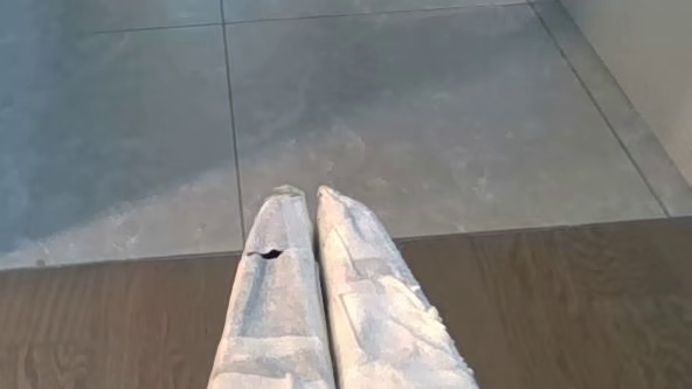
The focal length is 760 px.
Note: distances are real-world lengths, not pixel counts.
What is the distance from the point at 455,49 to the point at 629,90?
30.2 cm

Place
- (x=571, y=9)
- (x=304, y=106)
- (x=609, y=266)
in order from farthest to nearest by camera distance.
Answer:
(x=571, y=9) → (x=304, y=106) → (x=609, y=266)

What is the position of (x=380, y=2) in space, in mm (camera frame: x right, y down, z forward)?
(59, -377, 1557)

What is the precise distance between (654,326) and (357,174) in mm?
451

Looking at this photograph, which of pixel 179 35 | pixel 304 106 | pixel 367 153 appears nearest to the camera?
pixel 367 153

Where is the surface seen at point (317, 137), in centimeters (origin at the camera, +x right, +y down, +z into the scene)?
(-5.2, -8.9, 122.6)

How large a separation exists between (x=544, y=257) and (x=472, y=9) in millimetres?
658

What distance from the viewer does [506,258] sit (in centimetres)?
105.6

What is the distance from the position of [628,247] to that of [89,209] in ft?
2.494

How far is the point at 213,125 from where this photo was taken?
1.237m

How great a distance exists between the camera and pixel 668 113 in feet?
4.051

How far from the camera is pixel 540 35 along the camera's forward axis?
1.489 m

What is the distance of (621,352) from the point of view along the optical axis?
3.129 feet

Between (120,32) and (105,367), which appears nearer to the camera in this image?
(105,367)

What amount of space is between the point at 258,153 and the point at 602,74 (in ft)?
2.071

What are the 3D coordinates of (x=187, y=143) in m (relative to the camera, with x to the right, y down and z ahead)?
(-0.258, -0.081, 1.197)

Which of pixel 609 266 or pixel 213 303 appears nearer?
pixel 213 303

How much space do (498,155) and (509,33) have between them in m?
0.373

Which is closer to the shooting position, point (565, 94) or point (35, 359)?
point (35, 359)

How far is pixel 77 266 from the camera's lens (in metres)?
0.988

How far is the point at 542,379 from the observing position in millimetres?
915

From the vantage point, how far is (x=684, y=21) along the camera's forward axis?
3.900 ft

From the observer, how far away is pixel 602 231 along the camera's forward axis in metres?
1.107
